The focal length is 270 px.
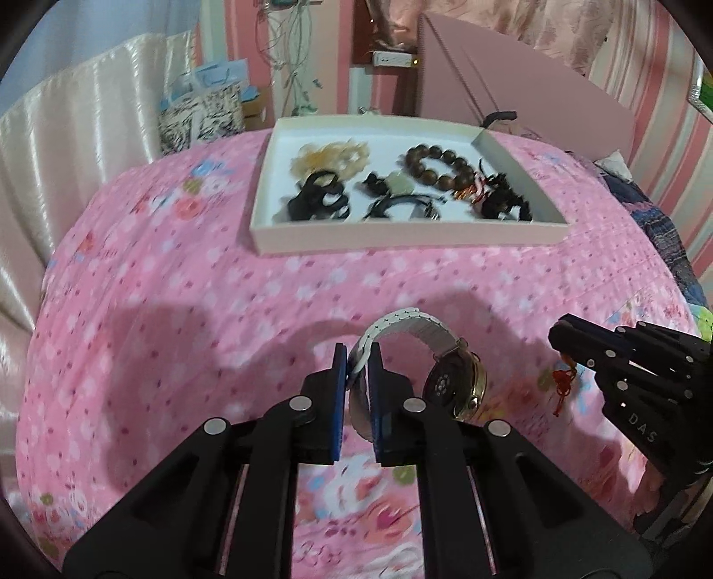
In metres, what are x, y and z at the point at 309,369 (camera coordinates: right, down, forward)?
(-0.030, 0.055, 0.168)

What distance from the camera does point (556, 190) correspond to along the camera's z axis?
1.067 feet

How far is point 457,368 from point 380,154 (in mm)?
295

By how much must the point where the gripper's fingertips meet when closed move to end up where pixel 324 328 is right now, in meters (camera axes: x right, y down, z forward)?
(-0.021, -0.004, 0.057)

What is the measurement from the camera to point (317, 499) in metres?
0.119

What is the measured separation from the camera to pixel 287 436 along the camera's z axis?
6.2 centimetres

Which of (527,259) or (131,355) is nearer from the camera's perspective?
(131,355)

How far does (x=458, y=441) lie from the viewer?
59mm

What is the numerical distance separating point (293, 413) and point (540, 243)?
29.8cm

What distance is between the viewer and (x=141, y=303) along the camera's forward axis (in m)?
0.179

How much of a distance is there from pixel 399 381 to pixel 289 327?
113mm

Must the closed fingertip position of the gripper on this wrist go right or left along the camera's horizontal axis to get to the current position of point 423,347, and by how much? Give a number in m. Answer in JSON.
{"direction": "right", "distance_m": 0.047}

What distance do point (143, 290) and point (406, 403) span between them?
23.0cm

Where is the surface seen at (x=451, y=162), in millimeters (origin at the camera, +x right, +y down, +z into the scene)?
(127, -162, 328)

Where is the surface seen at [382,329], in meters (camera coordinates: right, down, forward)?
(0.012, 0.021, 0.124)

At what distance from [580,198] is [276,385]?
496 mm

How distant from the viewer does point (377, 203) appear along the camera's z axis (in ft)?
0.849

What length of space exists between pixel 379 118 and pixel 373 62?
2.246 ft

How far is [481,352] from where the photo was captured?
0.591 ft

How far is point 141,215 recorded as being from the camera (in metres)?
0.235

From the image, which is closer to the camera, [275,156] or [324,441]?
[324,441]

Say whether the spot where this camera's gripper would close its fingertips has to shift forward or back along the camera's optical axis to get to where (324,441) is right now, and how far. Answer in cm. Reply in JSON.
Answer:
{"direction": "back", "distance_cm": 6.5}

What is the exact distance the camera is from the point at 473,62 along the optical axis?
715mm

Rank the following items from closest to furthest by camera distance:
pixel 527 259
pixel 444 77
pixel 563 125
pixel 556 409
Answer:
pixel 556 409 → pixel 527 259 → pixel 444 77 → pixel 563 125

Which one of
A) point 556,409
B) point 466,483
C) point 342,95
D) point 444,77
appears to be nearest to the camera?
point 466,483

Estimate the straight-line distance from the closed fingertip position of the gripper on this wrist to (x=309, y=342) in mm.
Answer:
59

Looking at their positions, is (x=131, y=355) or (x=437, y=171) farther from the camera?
(x=437, y=171)
